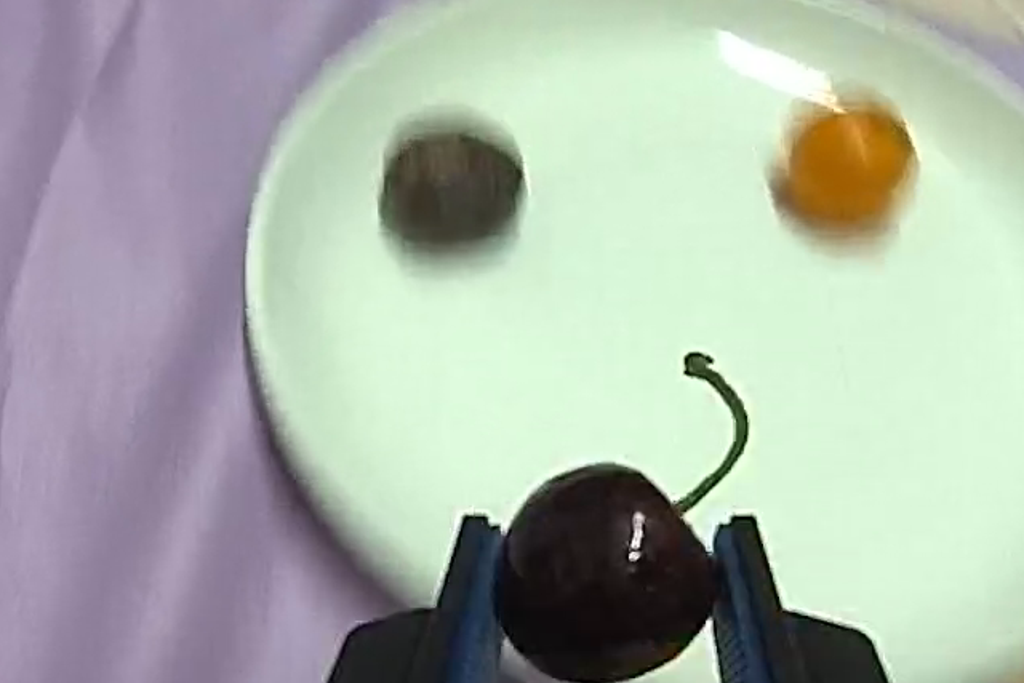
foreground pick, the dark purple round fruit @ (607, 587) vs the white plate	the dark purple round fruit
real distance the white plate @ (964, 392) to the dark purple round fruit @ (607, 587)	19 cm
